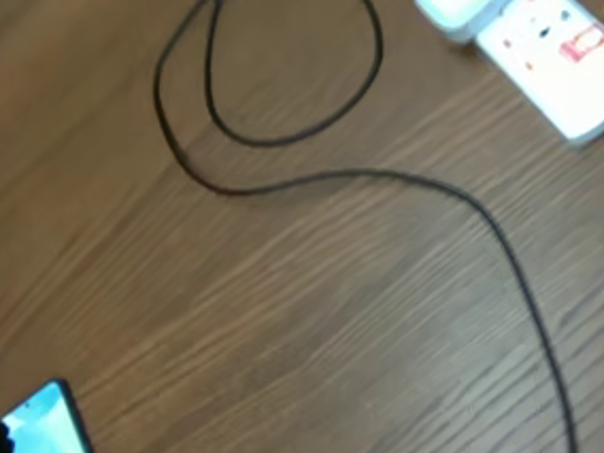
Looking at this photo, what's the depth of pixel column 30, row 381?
598 millimeters.
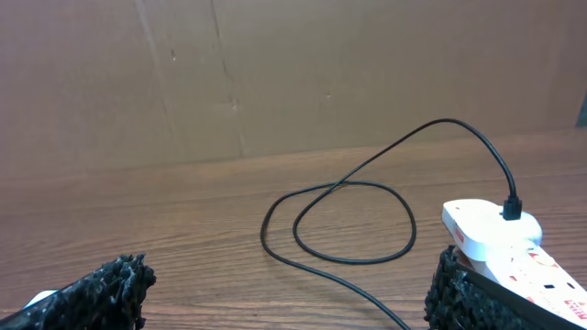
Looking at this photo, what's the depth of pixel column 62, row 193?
614 millimeters.
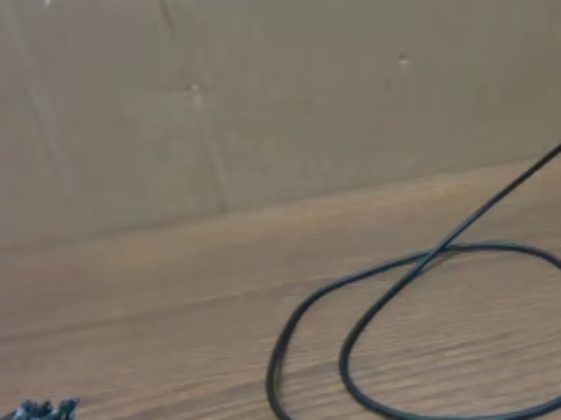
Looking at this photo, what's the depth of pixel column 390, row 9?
561 millimeters.
